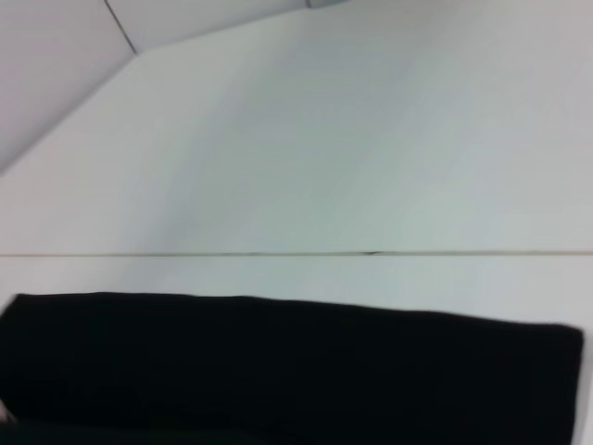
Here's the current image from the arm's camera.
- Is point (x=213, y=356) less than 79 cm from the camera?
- yes
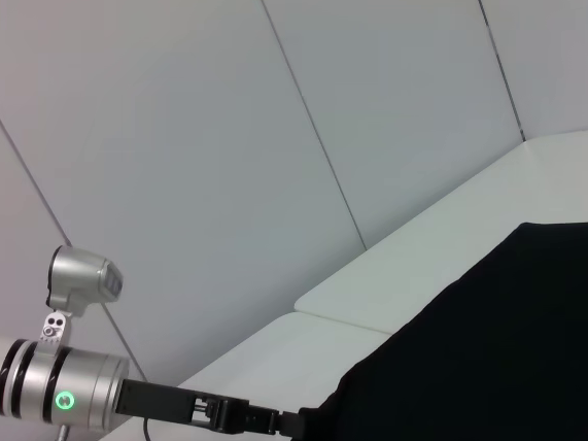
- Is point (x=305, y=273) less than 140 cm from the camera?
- yes
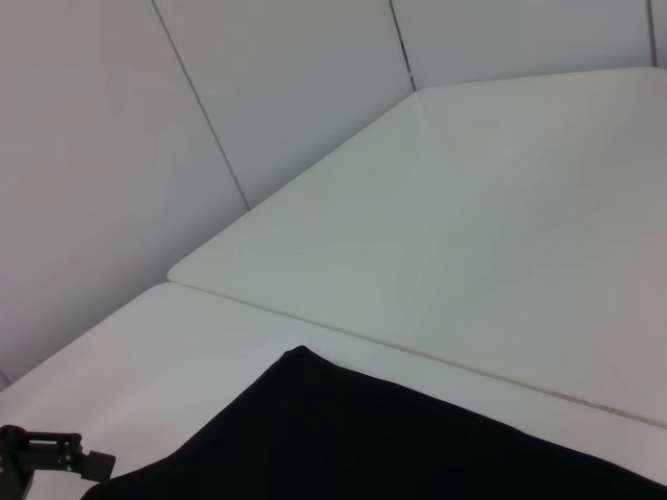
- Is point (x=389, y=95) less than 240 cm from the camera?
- yes
